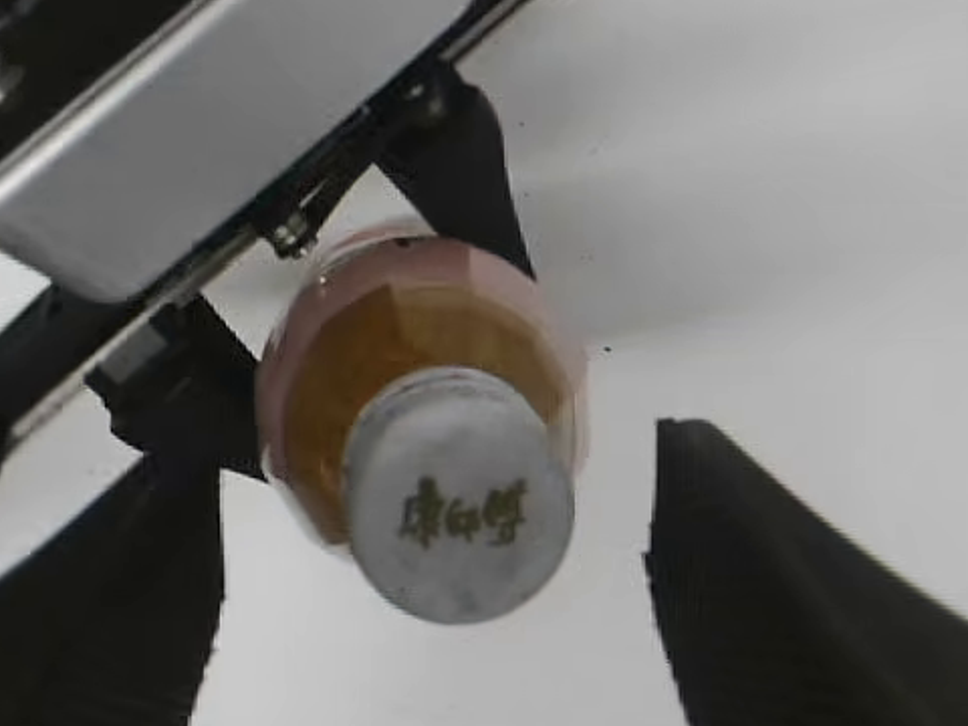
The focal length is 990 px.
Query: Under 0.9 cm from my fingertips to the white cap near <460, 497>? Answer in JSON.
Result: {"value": false}
